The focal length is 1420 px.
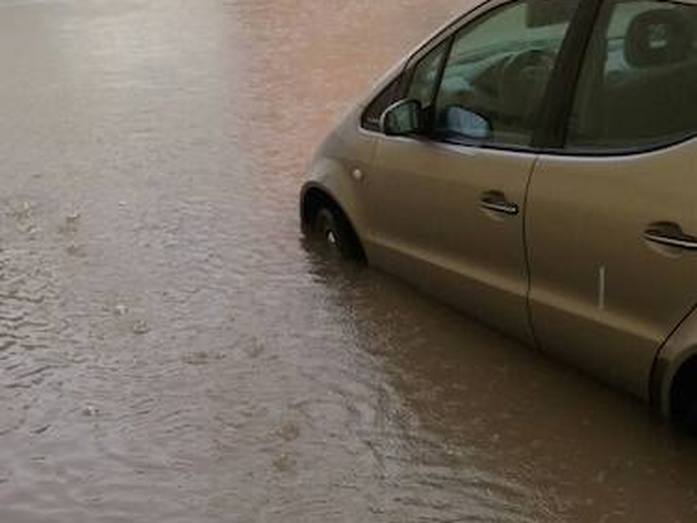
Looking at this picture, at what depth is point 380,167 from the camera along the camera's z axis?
5.48 meters

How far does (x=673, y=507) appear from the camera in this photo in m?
4.04

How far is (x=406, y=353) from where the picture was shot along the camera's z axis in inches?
206

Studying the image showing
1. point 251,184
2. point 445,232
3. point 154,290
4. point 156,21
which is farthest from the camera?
point 156,21

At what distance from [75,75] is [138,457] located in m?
6.83

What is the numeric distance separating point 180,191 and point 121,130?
1.57 metres

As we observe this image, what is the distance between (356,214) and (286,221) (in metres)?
1.25

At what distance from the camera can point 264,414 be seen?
15.9ft

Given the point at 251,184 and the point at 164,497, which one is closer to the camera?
the point at 164,497

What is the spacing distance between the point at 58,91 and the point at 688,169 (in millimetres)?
7146

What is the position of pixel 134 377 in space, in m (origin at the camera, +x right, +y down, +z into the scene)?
(-0.78, 0.42, 5.21)

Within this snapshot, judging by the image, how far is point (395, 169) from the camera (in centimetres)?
535

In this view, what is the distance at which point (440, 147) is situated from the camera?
507 centimetres

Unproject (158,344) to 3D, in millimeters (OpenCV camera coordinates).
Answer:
(-730, 316, 5520)

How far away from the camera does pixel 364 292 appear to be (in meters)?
5.84

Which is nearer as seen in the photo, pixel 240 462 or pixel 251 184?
pixel 240 462

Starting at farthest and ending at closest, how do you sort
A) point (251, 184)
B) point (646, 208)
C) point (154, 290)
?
1. point (251, 184)
2. point (154, 290)
3. point (646, 208)

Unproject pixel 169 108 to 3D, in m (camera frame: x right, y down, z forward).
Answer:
(-1.21, -1.04, 9.64)

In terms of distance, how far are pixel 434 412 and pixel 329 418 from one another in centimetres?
35

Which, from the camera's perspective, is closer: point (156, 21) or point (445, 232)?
point (445, 232)

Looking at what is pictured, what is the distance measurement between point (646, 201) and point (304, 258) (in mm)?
2515

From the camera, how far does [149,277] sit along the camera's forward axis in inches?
247

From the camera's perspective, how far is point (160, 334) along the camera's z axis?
18.4 ft
